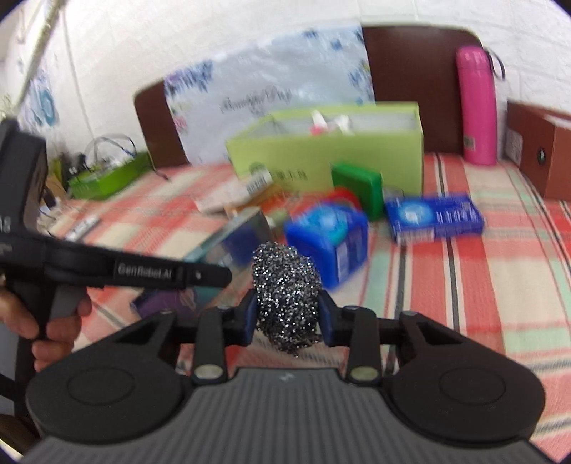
Relative to the camera, the steel-wool scrubber seen at column 285, row 292 sits at a depth of 12.8 centimetres.
Relative to the camera, the spot at pixel column 425, row 65 sits at a depth of 34.2 centimetres.
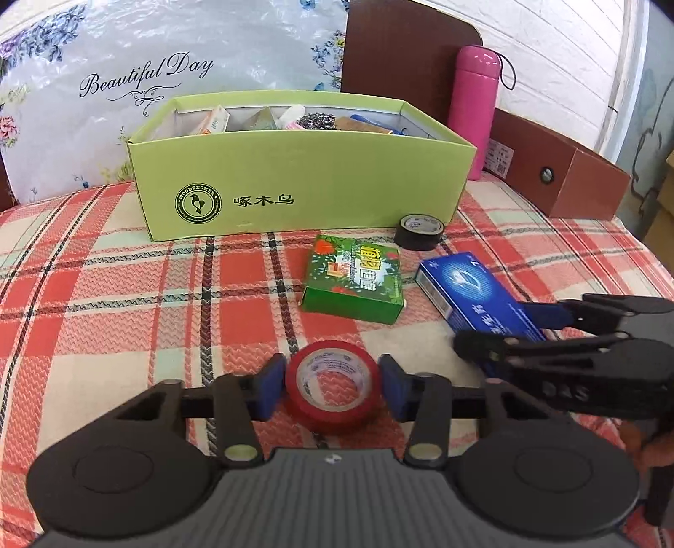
Relative to the camera, the pink bottle seen at column 478, row 110 sits at a depth of 34.2 centimetres.
Relative to the camera, the black tape roll seen at column 418, row 232 sits at a depth of 25.5 centimetres.
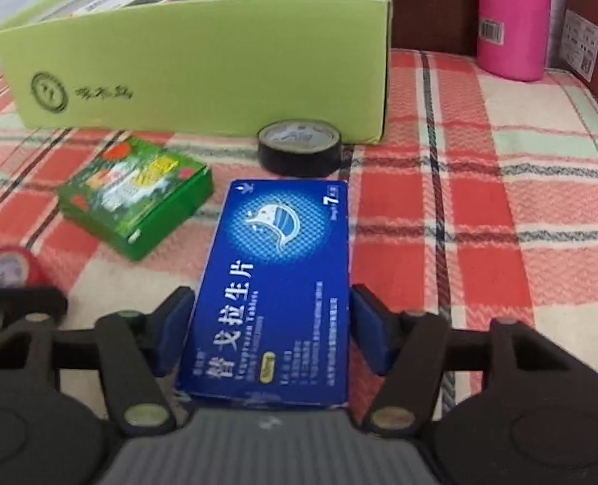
Relative to the camera, the blue medicine box seen at column 273, row 256 sits at a depth of 14.1 centimetres.
Relative to the camera, the spot at pixel column 36, row 210 sits at a depth of 21.1 centimetres.
